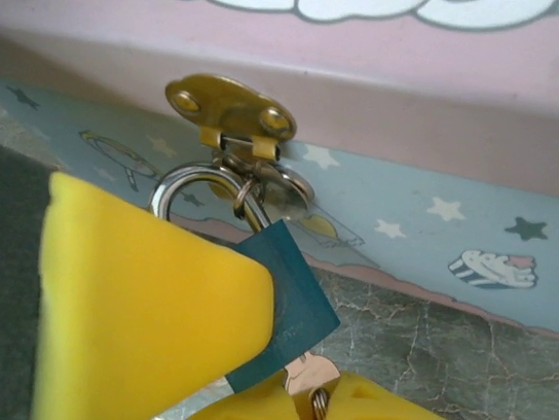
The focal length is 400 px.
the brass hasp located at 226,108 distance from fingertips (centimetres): 6.5
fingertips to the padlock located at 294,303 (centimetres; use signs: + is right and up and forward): -0.5, 2.9, -0.5
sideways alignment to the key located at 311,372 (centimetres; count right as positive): -0.2
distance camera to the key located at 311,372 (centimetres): 9.1
